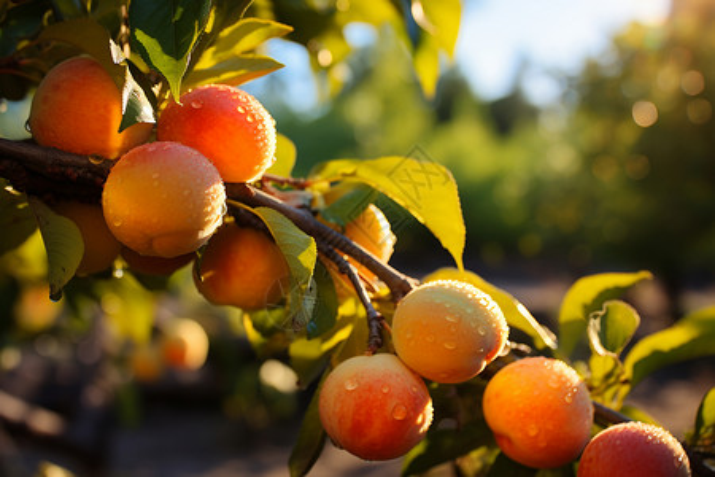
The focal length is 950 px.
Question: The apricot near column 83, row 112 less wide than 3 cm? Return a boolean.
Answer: false

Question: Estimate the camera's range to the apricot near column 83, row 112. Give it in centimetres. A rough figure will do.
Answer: 38 cm

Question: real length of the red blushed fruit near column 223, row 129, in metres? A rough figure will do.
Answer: 0.05 m

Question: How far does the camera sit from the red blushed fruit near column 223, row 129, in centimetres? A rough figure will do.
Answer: 38 cm

